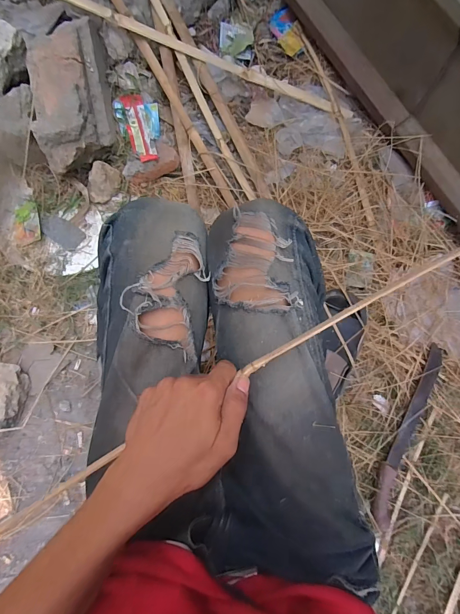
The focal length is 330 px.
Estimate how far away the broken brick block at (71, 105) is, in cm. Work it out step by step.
Edge pixels: (60, 23), (79, 164)
Real size ≈ 32.9 cm
Size in the image = sqrt((79 - 60)^2 + (164 - 23)^2) = 142 px
Depth = focal length * real size / size in the image = 330 * 32.9 / 142 = 76.5 cm
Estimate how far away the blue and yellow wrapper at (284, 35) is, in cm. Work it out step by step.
Edge pixels: (275, 11), (296, 56)
Real size ≈ 13.9 cm
Size in the image = sqrt((296 - 275)^2 + (56 - 11)^2) = 50 px
Depth = focal length * real size / size in the image = 330 * 13.9 / 50 = 91.7 cm
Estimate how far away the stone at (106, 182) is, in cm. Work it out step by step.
Edge pixels: (101, 160), (101, 204)
Real size ≈ 10.8 cm
Size in the image = 204 - 160 = 44 px
Depth = focal length * real size / size in the image = 330 * 10.8 / 44 = 81.0 cm
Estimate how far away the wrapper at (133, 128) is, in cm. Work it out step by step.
Edge pixels: (133, 93), (143, 162)
Real size ≈ 17.8 cm
Size in the image = sqrt((143 - 133)^2 + (162 - 93)^2) = 70 px
Depth = focal length * real size / size in the image = 330 * 17.8 / 70 = 83.9 cm
